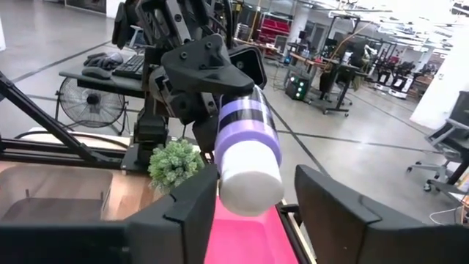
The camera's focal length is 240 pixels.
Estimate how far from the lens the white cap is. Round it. Somewhere near 10 centimetres.
